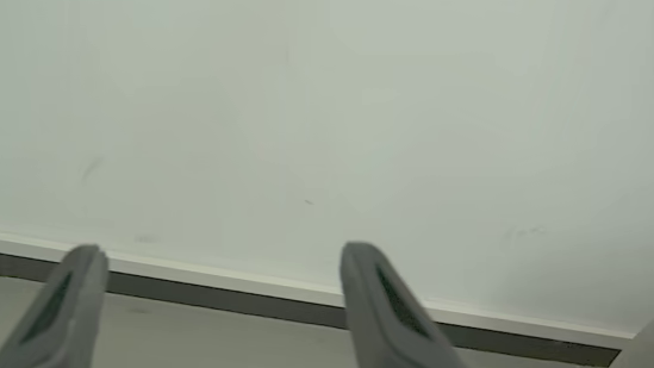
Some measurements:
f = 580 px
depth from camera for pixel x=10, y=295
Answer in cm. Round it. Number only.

72

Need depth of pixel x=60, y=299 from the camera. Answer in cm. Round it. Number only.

9

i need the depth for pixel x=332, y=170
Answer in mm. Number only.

743

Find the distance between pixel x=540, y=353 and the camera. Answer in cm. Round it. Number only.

94

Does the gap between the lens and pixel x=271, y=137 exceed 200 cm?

no

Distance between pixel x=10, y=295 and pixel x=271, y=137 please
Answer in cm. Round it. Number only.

41

